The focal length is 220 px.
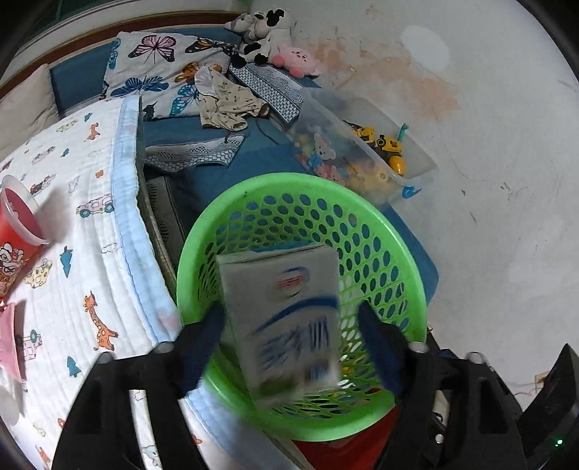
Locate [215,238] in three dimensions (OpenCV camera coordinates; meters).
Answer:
(-0.068, -0.007, 0.200)

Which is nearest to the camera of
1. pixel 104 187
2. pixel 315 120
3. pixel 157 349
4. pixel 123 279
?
pixel 157 349

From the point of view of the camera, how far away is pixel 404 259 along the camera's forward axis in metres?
0.26

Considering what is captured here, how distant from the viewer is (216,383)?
0.12 metres

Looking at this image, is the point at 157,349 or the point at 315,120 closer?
the point at 157,349

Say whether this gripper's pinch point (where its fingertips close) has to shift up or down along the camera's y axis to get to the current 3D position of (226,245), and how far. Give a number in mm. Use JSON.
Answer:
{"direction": "up", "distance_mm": 36}

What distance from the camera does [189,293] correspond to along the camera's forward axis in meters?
0.15

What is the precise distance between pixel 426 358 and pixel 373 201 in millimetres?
578

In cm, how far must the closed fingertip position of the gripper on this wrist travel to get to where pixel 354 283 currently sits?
22.2

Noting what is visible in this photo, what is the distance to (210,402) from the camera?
126mm

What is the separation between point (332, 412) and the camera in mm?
164

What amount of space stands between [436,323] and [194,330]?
3.366 feet

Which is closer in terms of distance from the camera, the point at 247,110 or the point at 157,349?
the point at 157,349

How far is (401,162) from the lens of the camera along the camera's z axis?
0.60 m

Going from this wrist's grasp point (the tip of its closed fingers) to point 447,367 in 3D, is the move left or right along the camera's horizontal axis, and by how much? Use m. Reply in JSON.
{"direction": "right", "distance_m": 0.062}

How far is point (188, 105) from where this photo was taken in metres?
0.69

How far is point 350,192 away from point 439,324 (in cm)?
87.5

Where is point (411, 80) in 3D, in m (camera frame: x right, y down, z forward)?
(0.417, -0.562, 0.513)

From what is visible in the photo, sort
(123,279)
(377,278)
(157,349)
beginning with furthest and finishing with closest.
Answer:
(377,278) → (123,279) → (157,349)

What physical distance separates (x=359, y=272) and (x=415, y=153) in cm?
56.6

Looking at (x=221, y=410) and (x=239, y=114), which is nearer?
(x=221, y=410)

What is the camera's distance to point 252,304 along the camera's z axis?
0.11 metres

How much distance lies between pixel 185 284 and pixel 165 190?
1.661ft

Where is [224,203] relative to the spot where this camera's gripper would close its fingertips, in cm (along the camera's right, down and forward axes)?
(-5.7, -7.3, 6.1)

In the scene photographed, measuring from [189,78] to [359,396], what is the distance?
1.10 meters

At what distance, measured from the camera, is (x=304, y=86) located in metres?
0.74

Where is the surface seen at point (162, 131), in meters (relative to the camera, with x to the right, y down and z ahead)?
(-0.466, -0.422, 0.644)
